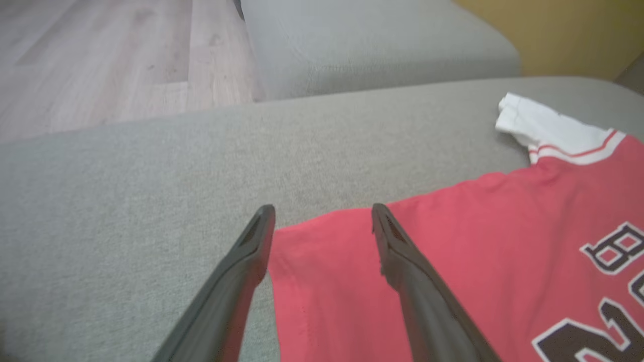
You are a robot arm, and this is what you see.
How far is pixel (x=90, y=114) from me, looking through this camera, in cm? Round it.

78

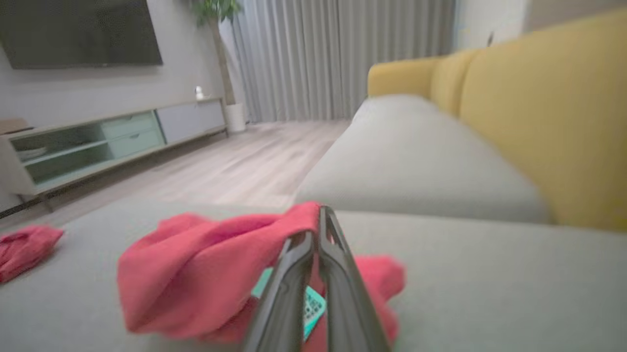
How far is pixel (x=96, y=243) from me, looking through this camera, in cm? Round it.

38

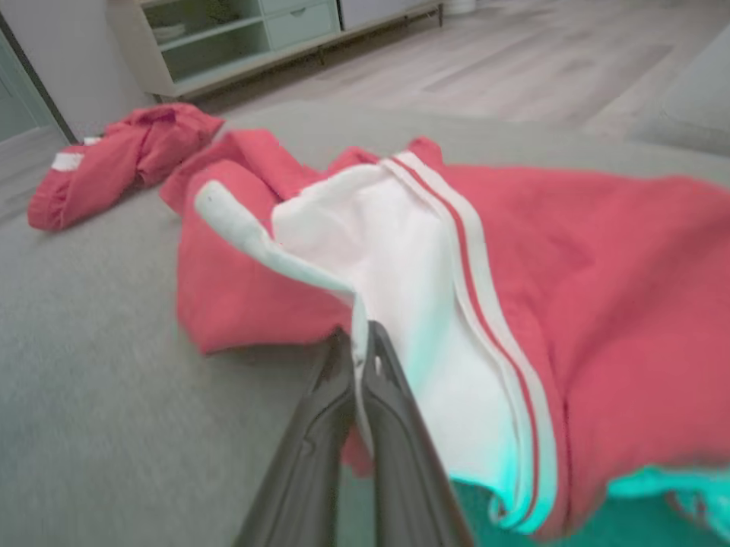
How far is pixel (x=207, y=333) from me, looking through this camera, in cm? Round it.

14

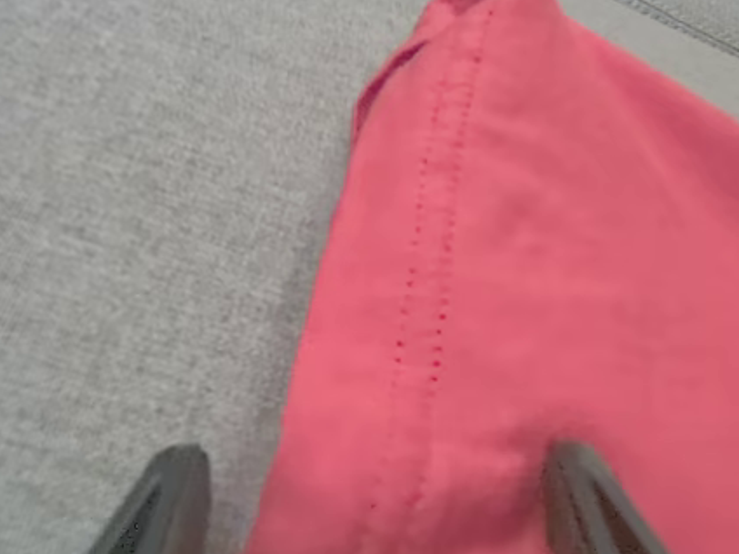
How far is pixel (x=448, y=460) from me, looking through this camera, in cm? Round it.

10

